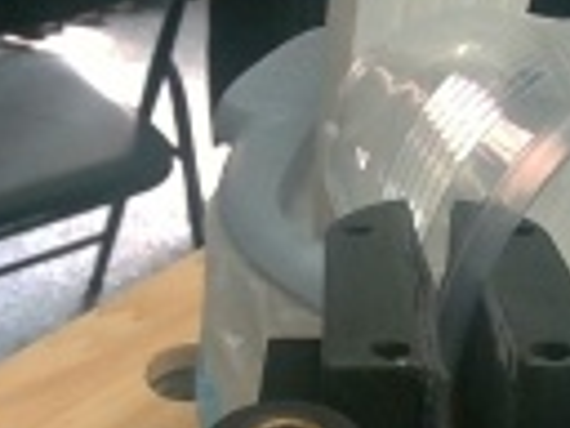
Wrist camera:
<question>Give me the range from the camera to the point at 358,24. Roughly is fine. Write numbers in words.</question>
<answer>eighteen centimetres</answer>
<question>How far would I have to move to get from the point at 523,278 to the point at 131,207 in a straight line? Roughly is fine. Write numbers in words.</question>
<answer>one hundred sixty-nine centimetres</answer>
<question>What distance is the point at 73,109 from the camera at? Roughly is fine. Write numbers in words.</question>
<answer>one hundred nineteen centimetres</answer>
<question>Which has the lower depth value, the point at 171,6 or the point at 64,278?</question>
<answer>the point at 171,6</answer>
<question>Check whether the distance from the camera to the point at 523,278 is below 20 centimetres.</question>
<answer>yep</answer>
